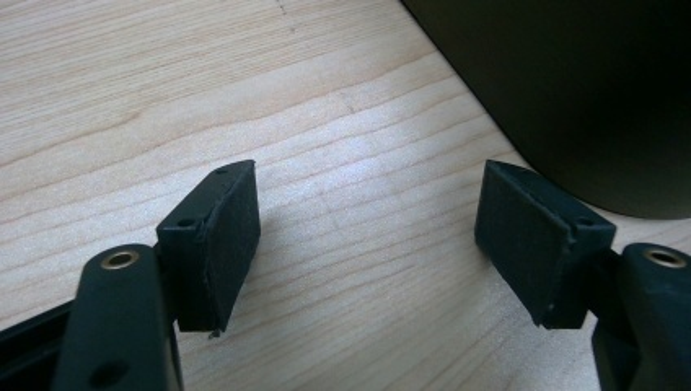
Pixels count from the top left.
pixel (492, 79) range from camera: 114 mm
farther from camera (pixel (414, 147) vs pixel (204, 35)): pixel (204, 35)
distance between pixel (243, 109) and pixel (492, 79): 85 mm
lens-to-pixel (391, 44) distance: 140 mm
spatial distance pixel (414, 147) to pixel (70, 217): 109 mm
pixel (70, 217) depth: 106 mm
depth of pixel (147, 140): 118 mm
